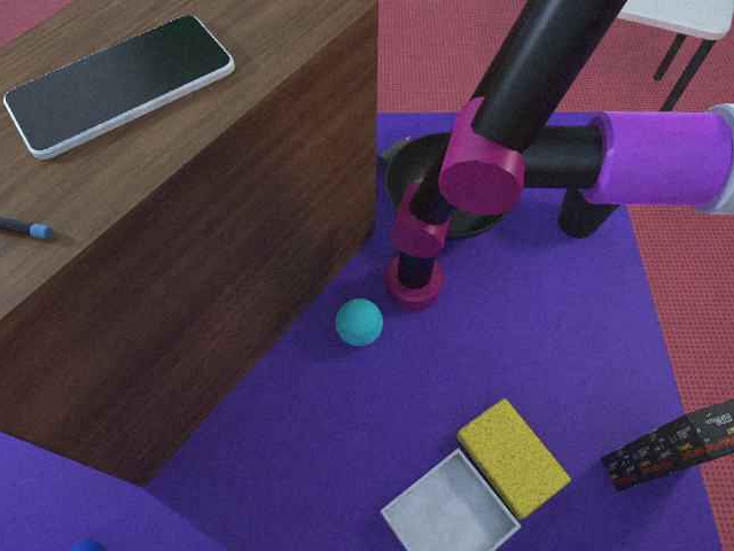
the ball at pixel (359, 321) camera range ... 24.5 inches.
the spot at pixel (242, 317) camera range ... 21.9 inches.
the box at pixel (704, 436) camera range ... 17.0 inches.
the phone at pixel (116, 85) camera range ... 15.3 inches.
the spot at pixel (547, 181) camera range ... 14.3 inches.
